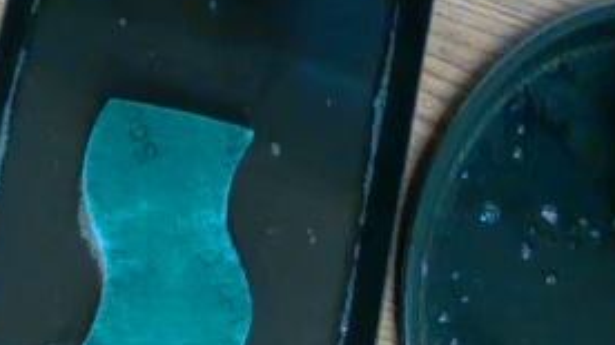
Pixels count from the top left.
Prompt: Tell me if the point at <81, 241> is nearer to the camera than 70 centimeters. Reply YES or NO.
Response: YES.

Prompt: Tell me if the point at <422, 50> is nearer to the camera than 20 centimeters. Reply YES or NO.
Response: NO.

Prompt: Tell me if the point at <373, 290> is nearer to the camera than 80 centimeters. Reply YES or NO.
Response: YES.

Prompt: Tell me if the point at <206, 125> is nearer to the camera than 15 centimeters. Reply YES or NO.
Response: NO.

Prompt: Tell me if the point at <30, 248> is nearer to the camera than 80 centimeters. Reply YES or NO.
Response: YES.

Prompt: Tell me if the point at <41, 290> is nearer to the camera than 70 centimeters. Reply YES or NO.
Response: YES.

